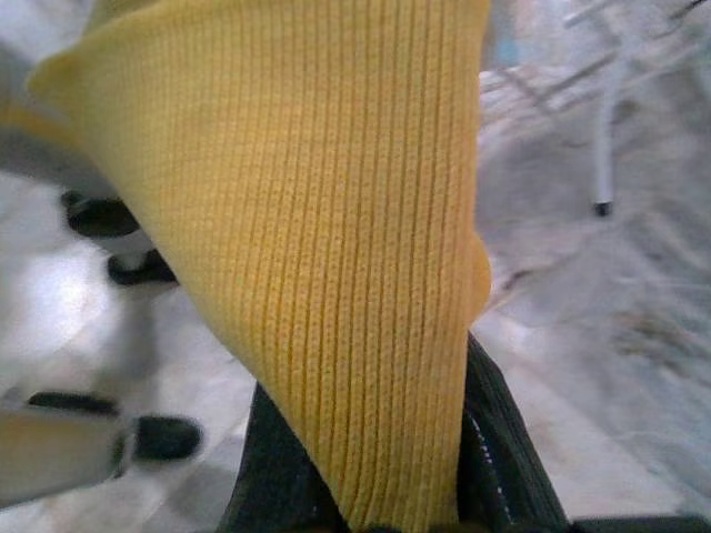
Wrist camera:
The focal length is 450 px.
Question: Is the spot at <427, 288> in excess of 4.3 centimeters from the lens?
Answer: Yes.

Question: Tell which is farther away: the spot at <518, 173> or the spot at <309, 164>.
Answer: The spot at <518, 173>.

Question: Depth reading at the spot at <177, 489> in cm?
Answer: 68.2 centimeters.

Question: Looking at this photo, what's the depth of the spot at <260, 455> in cm?
Answer: 6.1 centimeters.

Question: how far the spot at <459, 453> from the spot at <518, 173>
(Unit: cm)
Answer: 101.4 centimeters.

Question: What's the range from the camera to the spot at <459, 453> in cm?
Answer: 6.3 centimeters.

